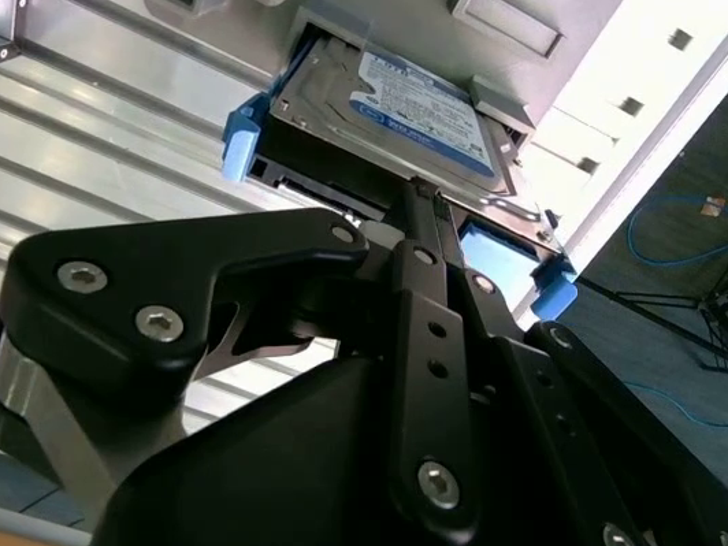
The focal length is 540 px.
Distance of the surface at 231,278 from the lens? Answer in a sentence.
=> From the viewpoint of this photo, the surface at 231,278 is 9.2 cm away.
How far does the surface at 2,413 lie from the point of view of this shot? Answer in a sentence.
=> The surface at 2,413 has a depth from the camera of 8.5 cm.
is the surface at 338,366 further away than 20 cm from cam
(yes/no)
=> No.
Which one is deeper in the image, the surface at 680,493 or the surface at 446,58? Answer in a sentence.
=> Given the surface at 446,58 and the surface at 680,493, the farther one from the lens is the surface at 446,58.
